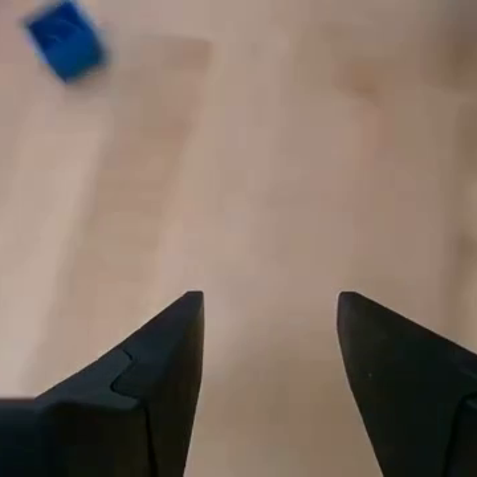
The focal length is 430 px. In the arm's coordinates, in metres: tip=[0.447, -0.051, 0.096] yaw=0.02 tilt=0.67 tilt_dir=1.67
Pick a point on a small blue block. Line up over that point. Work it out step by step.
Small blue block: at (66, 37)
Where the gripper would land: (264, 347)
Error right in the image: about -0.104 m
Error up in the image: about 0.164 m
Image right, in the arm's axes = (cos(yaw), sin(yaw)) = (cos(0.02), sin(0.02)) = (1.000, 0.020)
Image up, in the arm's axes = (-sin(yaw), cos(yaw)) = (-0.020, 1.000)
Move = error right * image right + error up * image up = -0.104 * (1.000, 0.020) + 0.164 * (-0.020, 1.000) = (-0.107, 0.162) m
Target = tip + move = (0.447, -0.051) + (-0.107, 0.162) = (0.340, 0.111) m
Distance to move = sqrt((-0.107)^2 + 0.162^2) = 0.194 m
Lined up already (within 0.02 m)? 0.194 >= 0.02, so no
